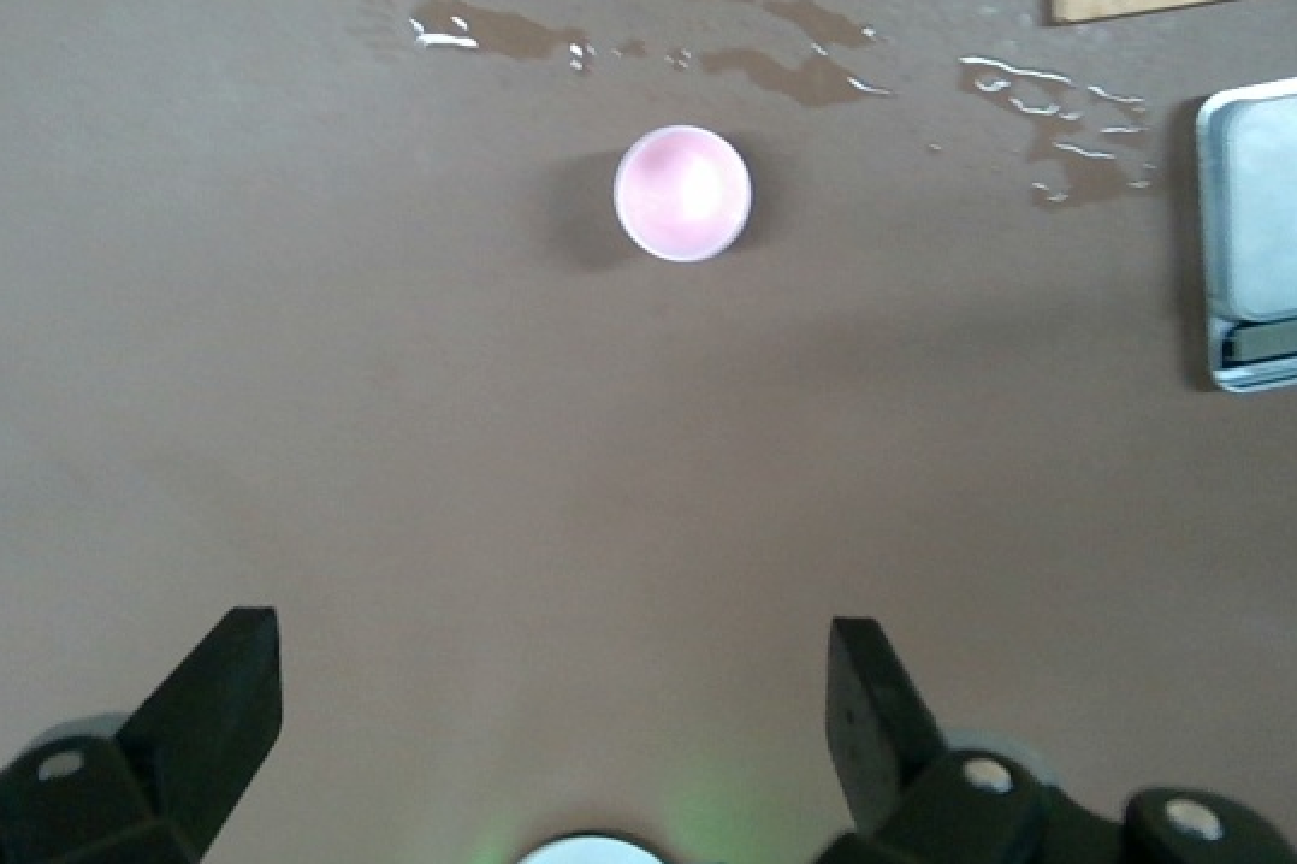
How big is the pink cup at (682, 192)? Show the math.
Actual size ≈ 8.1 cm
Endpoints: (682, 126), (682, 261)
Size in pixels = 261 - 126 = 135 px
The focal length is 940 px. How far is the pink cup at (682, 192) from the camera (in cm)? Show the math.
Depth = focal length · actual size / size in pixels = 940 · 8.1 / 135 = 56.4 cm
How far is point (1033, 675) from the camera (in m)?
0.695
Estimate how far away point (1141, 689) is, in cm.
69.9
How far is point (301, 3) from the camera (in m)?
0.589
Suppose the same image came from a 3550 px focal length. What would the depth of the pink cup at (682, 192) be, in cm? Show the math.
Depth = focal length · actual size / size in pixels = 3550 · 8.1 / 135 = 213.0 cm
